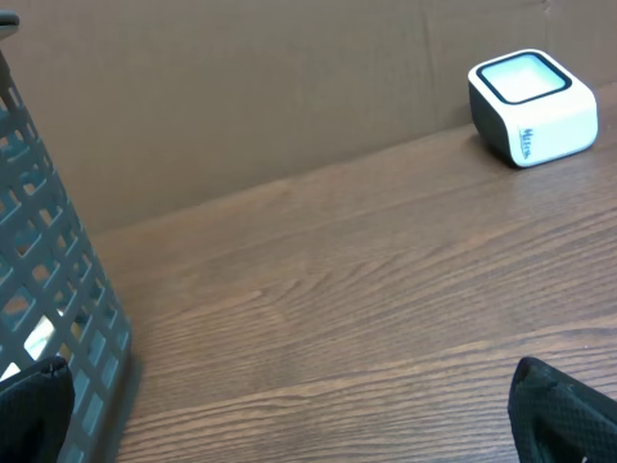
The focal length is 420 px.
* **Euclidean the surface at <414, 387>–the surface at <71, 80>:** 0.593 m
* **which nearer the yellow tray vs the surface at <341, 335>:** not in the image
